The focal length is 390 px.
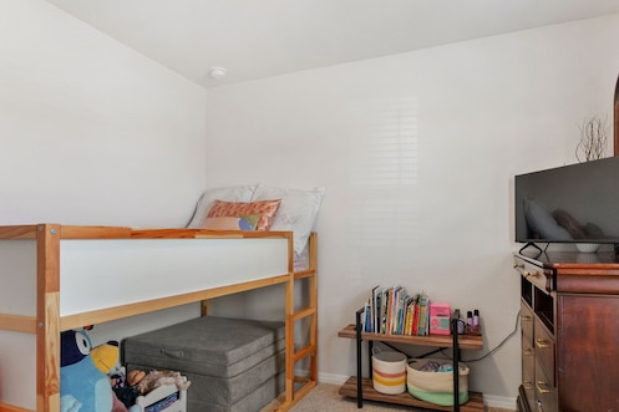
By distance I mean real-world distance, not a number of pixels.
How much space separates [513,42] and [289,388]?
250cm

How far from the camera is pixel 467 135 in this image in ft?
8.12

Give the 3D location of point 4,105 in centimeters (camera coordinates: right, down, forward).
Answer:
(-147, -48, 195)

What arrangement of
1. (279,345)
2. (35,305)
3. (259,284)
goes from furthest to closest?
(279,345) → (259,284) → (35,305)

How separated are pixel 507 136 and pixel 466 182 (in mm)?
359

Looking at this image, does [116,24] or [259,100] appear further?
[259,100]

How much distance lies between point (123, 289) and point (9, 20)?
1.60 meters

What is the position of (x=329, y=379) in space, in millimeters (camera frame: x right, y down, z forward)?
(141, 1216, 2703)

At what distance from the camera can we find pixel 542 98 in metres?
2.32

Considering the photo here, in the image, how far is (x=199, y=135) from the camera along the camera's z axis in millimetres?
3259

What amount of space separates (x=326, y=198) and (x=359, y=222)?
0.30m

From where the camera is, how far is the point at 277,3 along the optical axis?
84.4 inches

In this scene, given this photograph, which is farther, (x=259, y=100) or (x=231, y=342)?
(x=259, y=100)

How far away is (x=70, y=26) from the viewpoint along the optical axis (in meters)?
2.28

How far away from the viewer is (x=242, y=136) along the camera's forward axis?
3.16 metres

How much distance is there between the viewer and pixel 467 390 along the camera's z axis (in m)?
2.25

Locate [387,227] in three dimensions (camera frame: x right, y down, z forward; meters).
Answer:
(0.53, 0.15, 2.63)

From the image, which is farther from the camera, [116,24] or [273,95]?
[273,95]

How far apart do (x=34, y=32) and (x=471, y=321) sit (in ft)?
9.35

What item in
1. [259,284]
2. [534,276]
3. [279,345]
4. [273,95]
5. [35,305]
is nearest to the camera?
[35,305]

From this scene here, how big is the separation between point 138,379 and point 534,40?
116 inches

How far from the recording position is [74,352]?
1507mm

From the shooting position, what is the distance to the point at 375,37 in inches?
97.8
